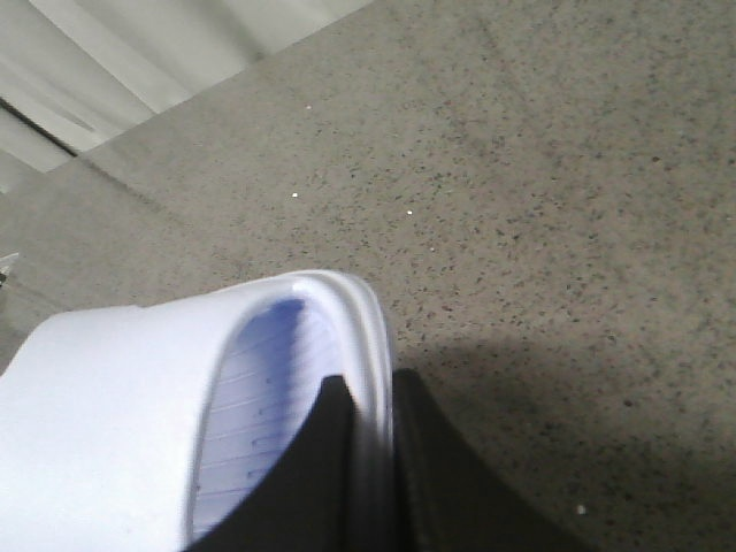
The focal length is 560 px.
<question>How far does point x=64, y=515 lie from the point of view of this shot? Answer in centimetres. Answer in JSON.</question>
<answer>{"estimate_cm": 13.7}</answer>
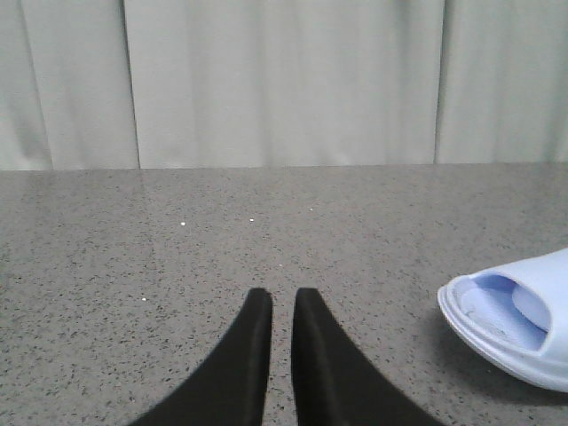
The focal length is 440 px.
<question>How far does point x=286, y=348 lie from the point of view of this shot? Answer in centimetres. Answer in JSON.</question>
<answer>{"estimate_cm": 28.5}</answer>
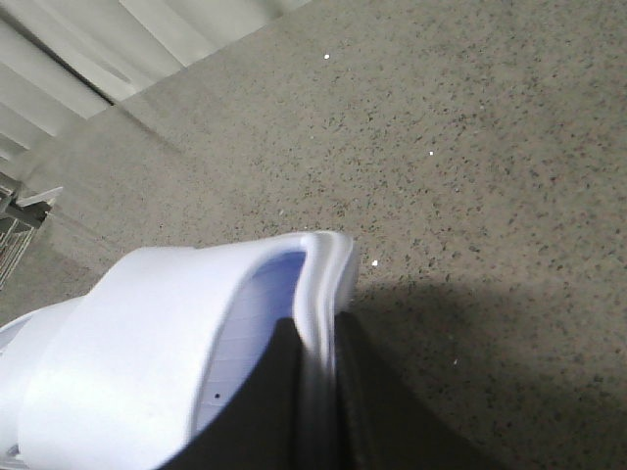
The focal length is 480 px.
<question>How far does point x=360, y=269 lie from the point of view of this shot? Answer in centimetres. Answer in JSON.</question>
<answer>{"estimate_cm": 28.4}</answer>
